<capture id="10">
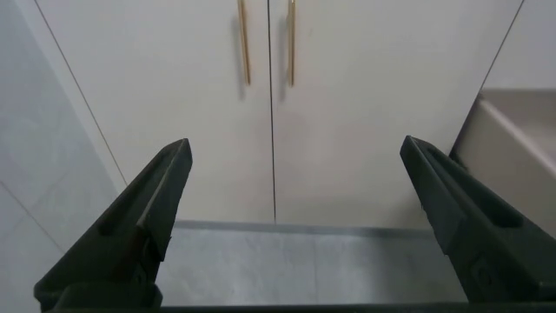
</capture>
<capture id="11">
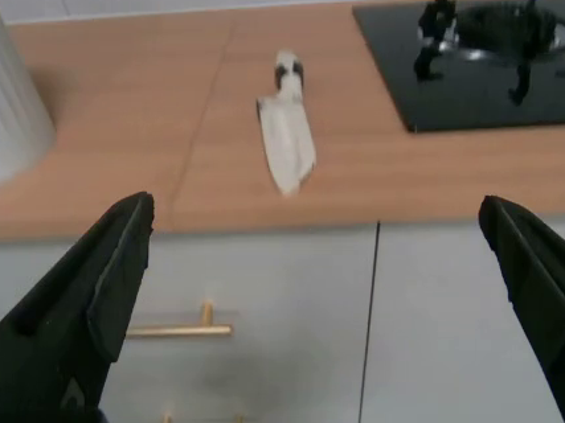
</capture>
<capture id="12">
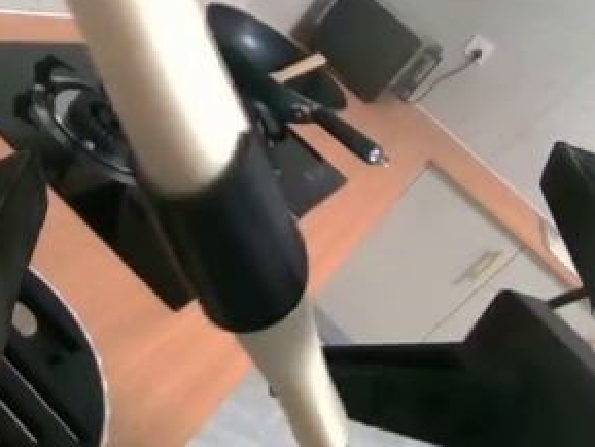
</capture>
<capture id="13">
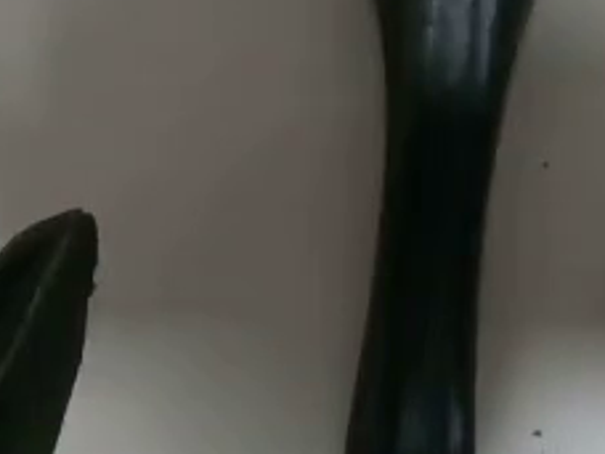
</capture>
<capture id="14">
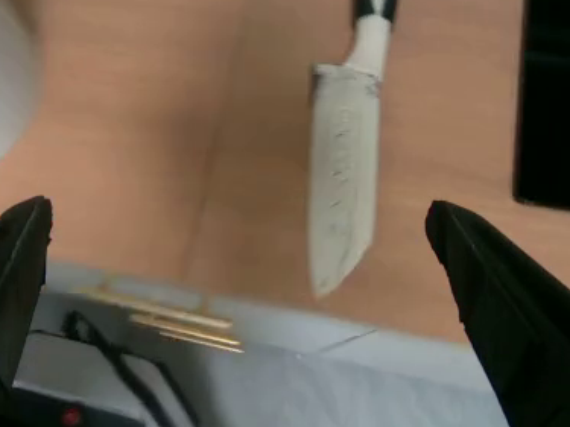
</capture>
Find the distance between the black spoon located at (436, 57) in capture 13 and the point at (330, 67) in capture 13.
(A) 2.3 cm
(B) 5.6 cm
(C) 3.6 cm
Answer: A
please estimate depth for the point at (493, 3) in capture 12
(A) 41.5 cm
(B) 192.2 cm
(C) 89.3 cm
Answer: B
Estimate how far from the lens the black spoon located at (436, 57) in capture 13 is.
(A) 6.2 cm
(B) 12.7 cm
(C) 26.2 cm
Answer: B
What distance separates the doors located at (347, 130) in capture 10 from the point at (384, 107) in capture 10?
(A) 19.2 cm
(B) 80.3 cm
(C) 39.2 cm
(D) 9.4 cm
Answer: D
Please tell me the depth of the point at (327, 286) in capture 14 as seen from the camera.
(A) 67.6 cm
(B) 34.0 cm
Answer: B
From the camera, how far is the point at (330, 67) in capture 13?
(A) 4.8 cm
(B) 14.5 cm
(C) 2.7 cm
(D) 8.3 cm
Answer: B
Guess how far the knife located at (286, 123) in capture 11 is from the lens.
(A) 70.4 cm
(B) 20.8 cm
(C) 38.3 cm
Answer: C
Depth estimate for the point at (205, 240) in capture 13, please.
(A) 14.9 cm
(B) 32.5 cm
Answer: A
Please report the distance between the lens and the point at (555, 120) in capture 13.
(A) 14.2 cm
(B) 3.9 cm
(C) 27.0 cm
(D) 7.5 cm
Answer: A
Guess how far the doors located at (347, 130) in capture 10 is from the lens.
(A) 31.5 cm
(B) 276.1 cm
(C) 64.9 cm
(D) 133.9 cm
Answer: C
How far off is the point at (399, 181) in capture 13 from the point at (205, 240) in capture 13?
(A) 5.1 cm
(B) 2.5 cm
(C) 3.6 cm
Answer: C
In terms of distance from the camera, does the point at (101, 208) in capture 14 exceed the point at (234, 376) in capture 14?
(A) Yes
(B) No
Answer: B
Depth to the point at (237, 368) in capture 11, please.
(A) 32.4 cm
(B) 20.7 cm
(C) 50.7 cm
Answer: C
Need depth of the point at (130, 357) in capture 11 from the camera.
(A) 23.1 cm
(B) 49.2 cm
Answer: B
